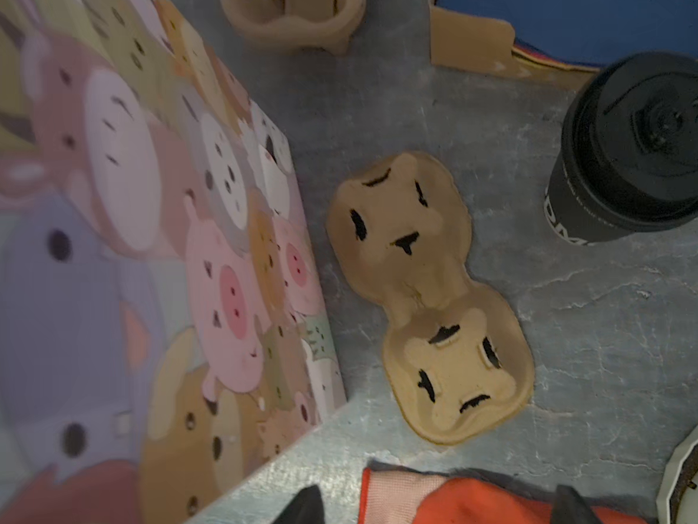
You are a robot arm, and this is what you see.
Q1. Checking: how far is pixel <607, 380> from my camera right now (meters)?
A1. Depth: 0.259 meters.

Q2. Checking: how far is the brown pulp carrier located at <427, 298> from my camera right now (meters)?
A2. Depth: 0.278 meters.

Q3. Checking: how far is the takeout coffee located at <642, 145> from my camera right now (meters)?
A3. Depth: 0.169 meters.

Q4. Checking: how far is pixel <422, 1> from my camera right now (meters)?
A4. Depth: 0.343 meters.

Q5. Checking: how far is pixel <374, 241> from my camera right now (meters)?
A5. Depth: 0.275 meters.

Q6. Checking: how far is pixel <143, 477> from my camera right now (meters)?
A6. Depth: 0.102 meters.

